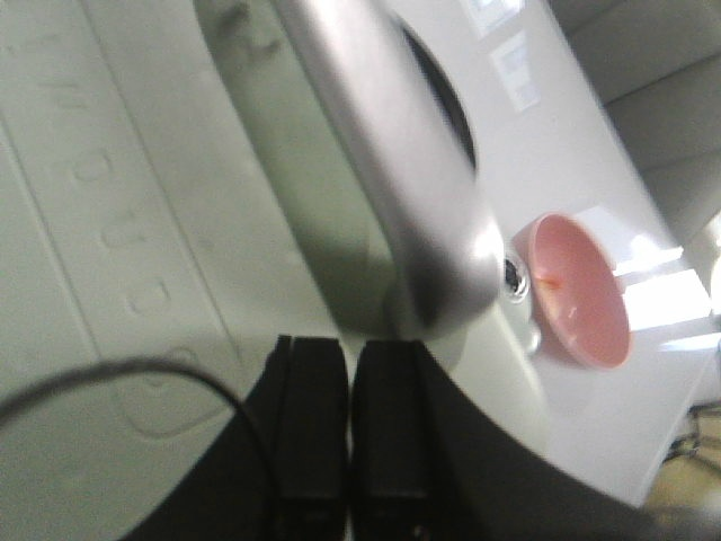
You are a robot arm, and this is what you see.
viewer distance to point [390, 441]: 3 inches
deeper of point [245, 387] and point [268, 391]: Point [245, 387]
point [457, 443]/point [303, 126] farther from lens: Point [303, 126]
